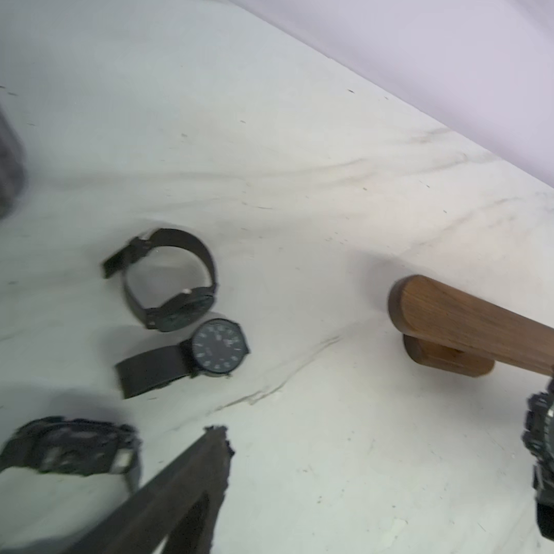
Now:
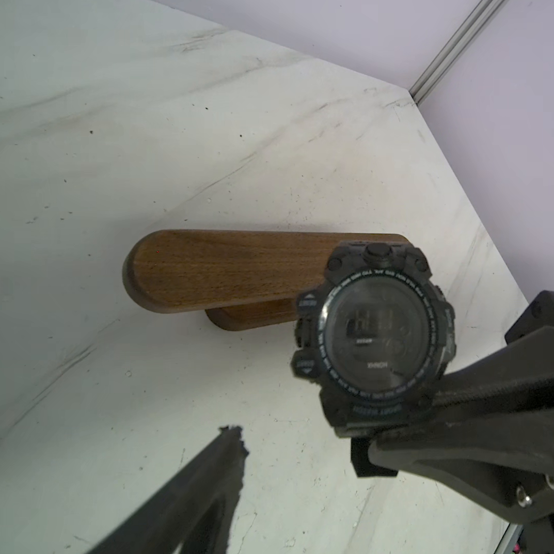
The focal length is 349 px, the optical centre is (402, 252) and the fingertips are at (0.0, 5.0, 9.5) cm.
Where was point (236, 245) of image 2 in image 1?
[457, 300]
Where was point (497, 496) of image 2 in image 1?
out of view
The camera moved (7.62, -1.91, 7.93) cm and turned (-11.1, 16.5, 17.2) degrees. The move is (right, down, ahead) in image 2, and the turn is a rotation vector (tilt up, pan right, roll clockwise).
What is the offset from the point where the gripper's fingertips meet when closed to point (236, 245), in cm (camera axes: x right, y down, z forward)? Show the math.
Same point in image 1: (457, 300)
Lens distortion: small
With the camera's turn undone = (457, 300) rotated by (11.1, -16.5, -17.2) degrees = (358, 229)
Shift in x = 358 − 236 = 122 px
Pixels from centre = 358 − 402 = -44 px
Depth = (focal length × move right − pixels from centre × move ahead) ÷ shift = (349 × 7.62 − (-44) × 7.93) ÷ 122 = (2659.38 − (-348.92)) ÷ 122 = 3008.3 ÷ 122 = 24.7 cm
Right of the camera = (x − centre x) × depth ÷ focal length = (236 − 402) × 24.7 ÷ 349 = -11.7 cm
Down from the camera = (y − centre y) × depth ÷ focal length = (245 − 252) × 24.7 ÷ 349 = -0.5 cm
From the fingertips = (right, down, depth) − fingertips = (-11.7, -0.5, 24.7) − (0.0, 5.0, 9.5) = (-11.7, -5.5, 15.2) cm
Between the fingers? no
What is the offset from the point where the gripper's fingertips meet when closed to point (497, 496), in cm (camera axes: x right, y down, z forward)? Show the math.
Same point in image 1: out of view, so can't triangulate
Depth ≈ 13.9 cm
Right of the camera ≈ 3.8 cm
Down from the camera ≈ 9.2 cm
From the fingertips = (right, down, depth) − fingertips = (3.8, 9.2, 13.9) − (0.0, 5.0, 9.5) = (3.8, 4.2, 4.4) cm
Between the fingers? no
